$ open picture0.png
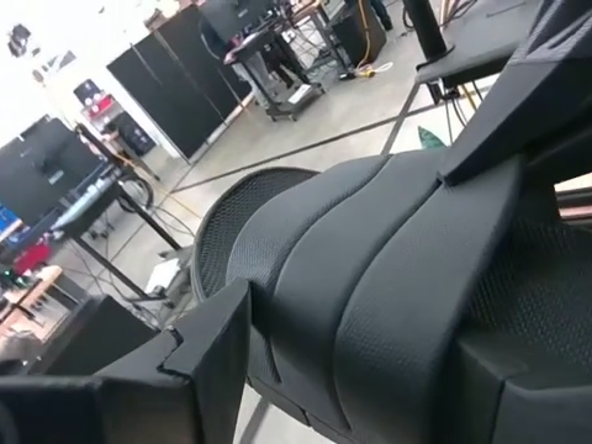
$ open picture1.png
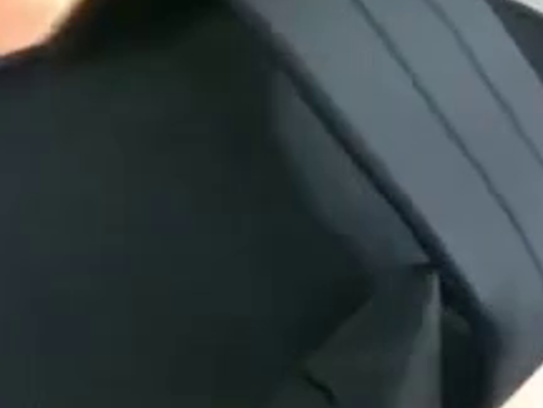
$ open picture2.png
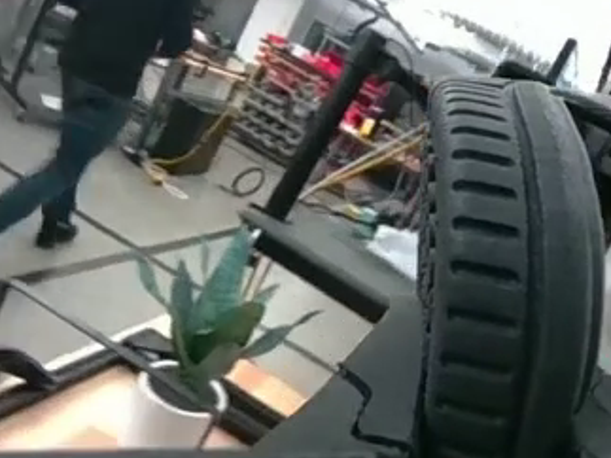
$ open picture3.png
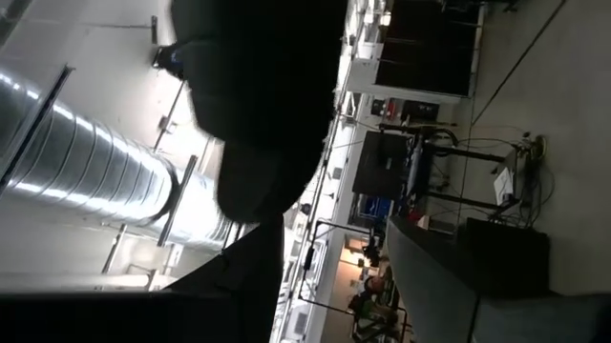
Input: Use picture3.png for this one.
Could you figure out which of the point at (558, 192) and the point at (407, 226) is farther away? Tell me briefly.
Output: Farther: the point at (558, 192)
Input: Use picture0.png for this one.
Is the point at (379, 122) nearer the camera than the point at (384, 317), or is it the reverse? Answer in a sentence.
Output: The point at (384, 317) is nearer.
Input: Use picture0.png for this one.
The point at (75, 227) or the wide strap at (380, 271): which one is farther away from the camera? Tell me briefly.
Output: Farther: the point at (75, 227)
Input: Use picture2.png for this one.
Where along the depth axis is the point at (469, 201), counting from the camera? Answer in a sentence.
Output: I'd say 7.3 cm.
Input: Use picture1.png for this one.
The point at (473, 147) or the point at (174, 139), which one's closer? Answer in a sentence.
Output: The point at (473, 147) is the nearer one.
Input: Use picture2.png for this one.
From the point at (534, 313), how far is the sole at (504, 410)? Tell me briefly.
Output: Close to 1.1 cm.
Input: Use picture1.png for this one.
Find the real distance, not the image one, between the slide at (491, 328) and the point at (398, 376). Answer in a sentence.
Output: The distance is about 5.3 cm.
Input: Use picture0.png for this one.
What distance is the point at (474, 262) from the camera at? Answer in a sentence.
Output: Its depth is about 7.9 cm.
